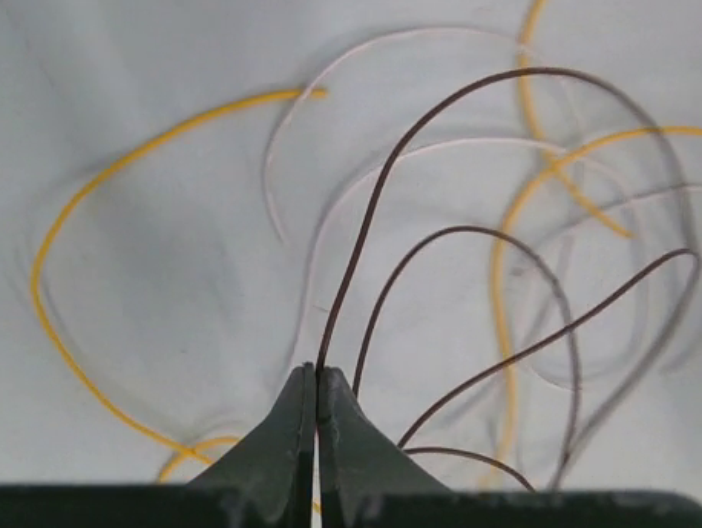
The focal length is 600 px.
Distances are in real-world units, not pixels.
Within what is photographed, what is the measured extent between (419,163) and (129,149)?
0.09 metres

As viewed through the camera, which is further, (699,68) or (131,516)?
(699,68)

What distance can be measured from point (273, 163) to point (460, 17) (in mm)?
74

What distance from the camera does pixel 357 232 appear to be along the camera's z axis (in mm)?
203

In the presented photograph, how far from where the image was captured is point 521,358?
0.22 meters

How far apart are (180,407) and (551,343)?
0.14 metres

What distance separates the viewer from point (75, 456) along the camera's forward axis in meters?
0.20

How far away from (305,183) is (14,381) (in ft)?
0.39

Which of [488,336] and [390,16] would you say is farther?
[488,336]

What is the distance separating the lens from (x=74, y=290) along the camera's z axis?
19.1 cm

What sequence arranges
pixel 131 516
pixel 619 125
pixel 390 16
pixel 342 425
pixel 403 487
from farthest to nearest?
1. pixel 619 125
2. pixel 390 16
3. pixel 342 425
4. pixel 403 487
5. pixel 131 516

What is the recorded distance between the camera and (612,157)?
0.21 meters

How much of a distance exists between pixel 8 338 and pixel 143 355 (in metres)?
0.04

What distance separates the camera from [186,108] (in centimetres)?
18.5

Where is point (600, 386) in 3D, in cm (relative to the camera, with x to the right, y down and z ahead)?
(9.6, 4.7, 23.2)

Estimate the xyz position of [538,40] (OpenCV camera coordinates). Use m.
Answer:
(0.060, -0.071, 0.199)

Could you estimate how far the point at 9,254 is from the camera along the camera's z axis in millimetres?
185

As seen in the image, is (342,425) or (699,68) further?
(699,68)

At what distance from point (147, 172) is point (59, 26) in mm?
47

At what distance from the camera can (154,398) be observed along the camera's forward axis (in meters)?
0.20

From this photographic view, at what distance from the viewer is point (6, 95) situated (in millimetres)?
176

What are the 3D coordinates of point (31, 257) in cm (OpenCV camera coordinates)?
(-10.2, -0.2, 18.6)

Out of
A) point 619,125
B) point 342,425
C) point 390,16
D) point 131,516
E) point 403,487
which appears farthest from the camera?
point 619,125
